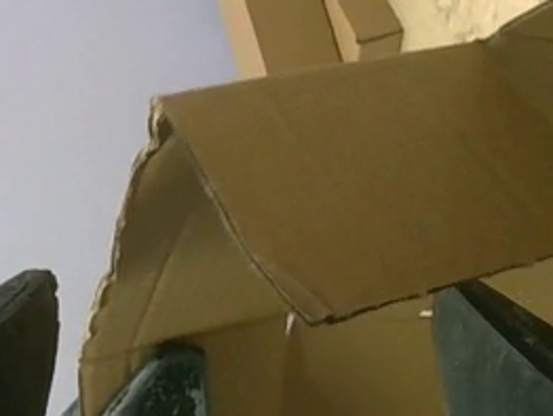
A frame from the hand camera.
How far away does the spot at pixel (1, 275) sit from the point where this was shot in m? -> 0.718
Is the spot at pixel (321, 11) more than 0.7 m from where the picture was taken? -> No
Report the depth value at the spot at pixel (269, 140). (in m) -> 0.127
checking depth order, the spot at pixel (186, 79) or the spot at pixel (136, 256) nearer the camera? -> spot at pixel (136, 256)
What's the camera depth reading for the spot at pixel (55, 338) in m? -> 0.148
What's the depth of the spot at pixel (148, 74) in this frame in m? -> 0.777
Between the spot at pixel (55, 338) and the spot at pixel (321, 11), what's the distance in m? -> 0.431
